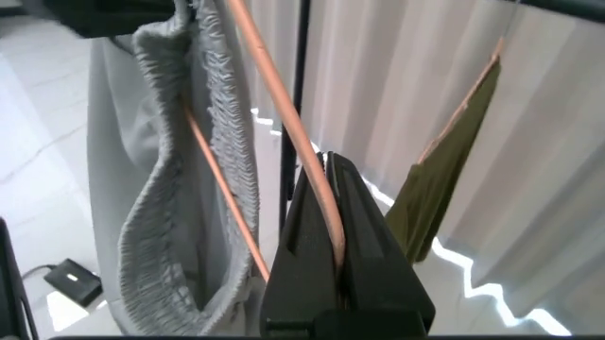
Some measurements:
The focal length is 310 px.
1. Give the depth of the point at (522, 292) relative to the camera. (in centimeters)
121.0 cm
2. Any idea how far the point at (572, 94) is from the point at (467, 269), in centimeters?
82.7 cm
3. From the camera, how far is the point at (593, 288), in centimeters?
101.9 cm
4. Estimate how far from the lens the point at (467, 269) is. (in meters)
1.350 m
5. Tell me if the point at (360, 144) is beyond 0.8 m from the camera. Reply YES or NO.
YES
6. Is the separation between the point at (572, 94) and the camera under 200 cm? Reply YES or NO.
YES
